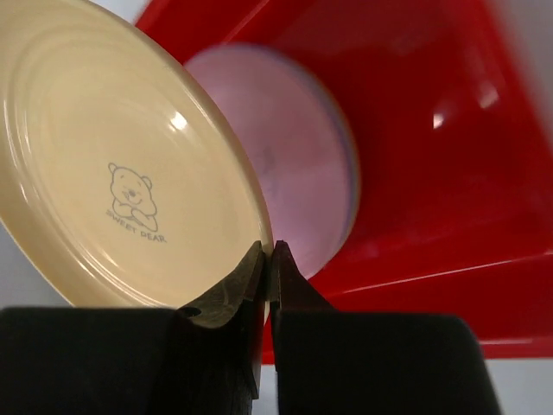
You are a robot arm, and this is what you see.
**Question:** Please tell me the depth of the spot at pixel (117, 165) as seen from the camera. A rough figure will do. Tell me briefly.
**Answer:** Around 0.17 meters.

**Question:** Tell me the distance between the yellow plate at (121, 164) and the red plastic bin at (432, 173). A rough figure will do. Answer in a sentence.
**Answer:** That's roughly 0.20 meters.

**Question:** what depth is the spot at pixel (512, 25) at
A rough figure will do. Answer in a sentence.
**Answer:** That's 0.19 meters.

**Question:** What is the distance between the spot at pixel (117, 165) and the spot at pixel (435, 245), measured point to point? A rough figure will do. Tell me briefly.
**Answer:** Approximately 0.22 meters.

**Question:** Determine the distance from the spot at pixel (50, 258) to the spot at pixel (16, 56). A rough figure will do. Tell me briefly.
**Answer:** Estimated: 0.12 meters.

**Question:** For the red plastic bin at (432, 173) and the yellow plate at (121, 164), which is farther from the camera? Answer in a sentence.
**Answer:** The red plastic bin is farther.

